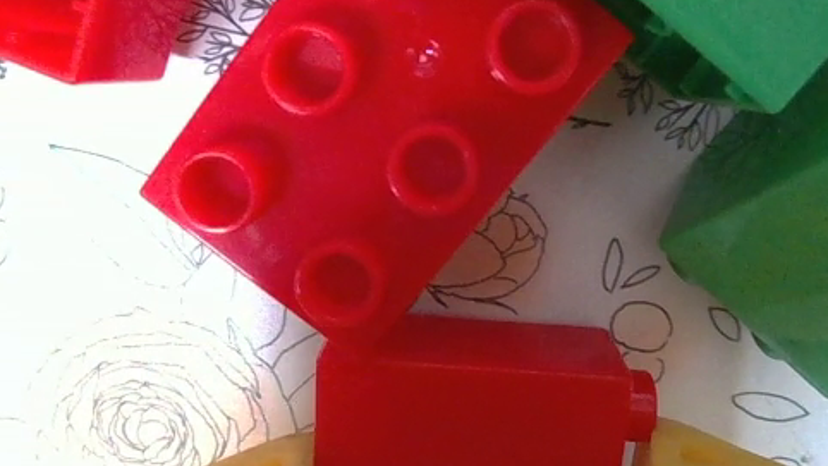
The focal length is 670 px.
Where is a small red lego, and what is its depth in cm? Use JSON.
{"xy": [469, 456], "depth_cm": 8.0}
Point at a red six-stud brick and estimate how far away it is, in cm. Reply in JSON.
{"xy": [383, 157], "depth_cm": 7.2}
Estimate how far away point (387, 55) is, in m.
0.07
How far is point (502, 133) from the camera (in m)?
0.07
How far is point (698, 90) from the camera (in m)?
0.07
